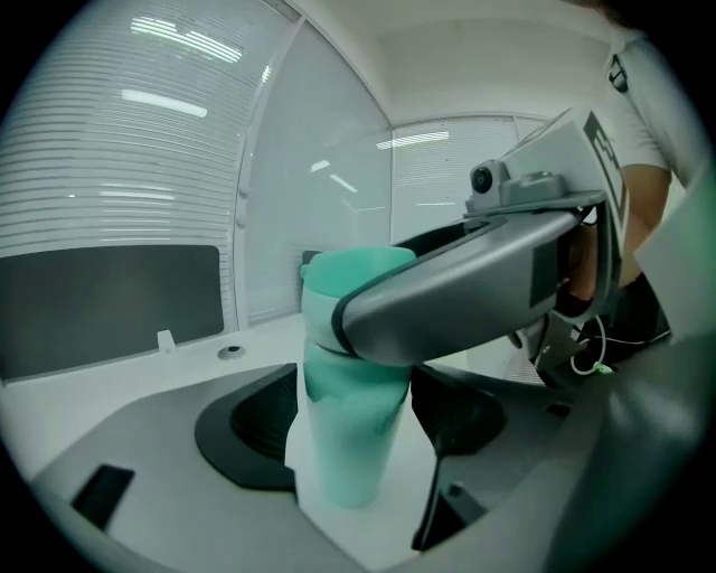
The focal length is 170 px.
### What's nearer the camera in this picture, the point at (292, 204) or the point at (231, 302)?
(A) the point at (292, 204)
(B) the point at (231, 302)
(B)

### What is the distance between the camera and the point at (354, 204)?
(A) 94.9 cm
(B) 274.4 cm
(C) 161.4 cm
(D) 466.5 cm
(A)

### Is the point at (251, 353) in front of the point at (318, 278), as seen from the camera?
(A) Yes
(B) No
(B)

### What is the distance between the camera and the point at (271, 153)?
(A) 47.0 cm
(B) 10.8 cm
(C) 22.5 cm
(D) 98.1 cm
(A)

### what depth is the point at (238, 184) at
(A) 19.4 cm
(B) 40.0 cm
(B)

